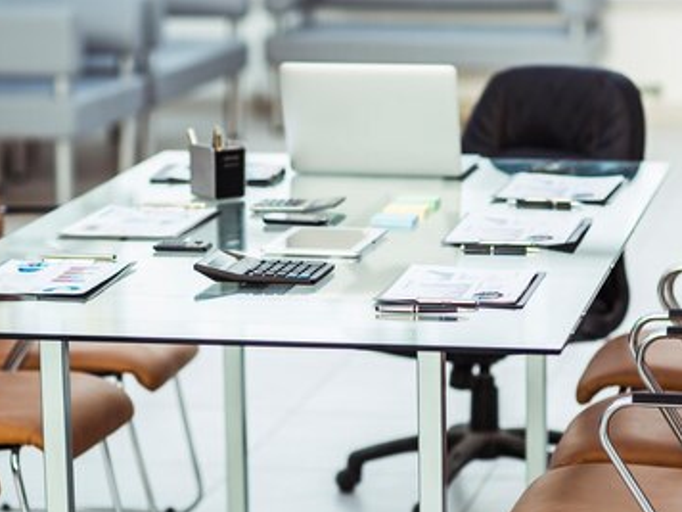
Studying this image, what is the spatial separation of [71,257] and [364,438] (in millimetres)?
1736

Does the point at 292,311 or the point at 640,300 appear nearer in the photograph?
the point at 292,311

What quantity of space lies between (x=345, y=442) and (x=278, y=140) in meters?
5.31

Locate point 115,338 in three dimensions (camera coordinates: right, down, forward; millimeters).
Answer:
(-378, 138, 3543)

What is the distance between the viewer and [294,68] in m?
4.94

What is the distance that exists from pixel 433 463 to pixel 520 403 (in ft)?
8.27

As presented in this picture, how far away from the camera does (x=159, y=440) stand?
5.77 metres

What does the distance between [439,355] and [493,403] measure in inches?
70.8

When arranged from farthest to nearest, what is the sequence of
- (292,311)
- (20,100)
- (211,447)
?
(20,100), (211,447), (292,311)

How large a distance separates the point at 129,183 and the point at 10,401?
88 cm

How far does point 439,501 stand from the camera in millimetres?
3596

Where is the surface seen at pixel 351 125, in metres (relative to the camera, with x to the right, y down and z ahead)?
(0.02, -0.31, 5.01)

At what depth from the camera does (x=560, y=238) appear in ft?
14.1

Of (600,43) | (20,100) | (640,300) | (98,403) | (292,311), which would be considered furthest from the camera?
(600,43)

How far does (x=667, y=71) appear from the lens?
11.3 metres

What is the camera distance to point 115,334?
3.57m

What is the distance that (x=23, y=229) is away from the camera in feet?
15.0

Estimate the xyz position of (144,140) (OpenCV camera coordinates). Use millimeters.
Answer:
(-924, -541, 9938)

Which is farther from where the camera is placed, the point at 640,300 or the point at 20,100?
the point at 20,100

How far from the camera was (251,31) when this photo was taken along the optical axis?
11.9m

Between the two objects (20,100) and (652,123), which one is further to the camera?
(652,123)

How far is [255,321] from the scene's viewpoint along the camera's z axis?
3.64m

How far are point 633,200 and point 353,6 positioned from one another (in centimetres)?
668
